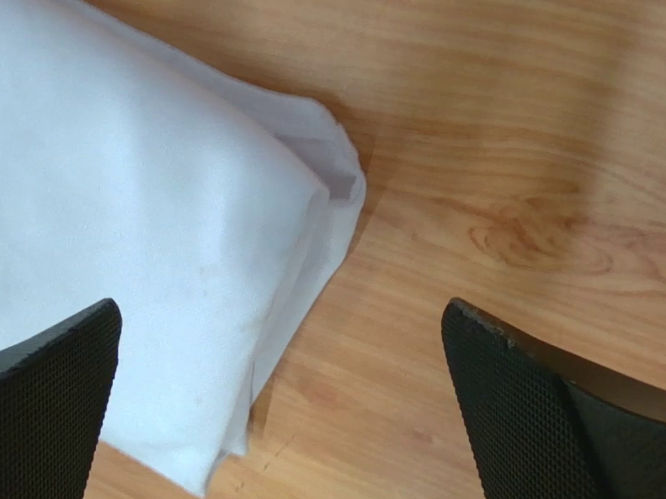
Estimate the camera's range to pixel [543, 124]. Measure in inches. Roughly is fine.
about 7 in
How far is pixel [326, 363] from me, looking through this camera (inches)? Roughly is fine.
about 9 in
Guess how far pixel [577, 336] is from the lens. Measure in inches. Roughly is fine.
about 8 in
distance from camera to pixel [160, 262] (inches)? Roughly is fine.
about 8 in
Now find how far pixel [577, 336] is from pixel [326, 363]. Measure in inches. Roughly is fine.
about 4 in
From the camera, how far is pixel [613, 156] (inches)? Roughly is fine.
about 7 in
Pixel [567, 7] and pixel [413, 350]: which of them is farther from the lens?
pixel [413, 350]
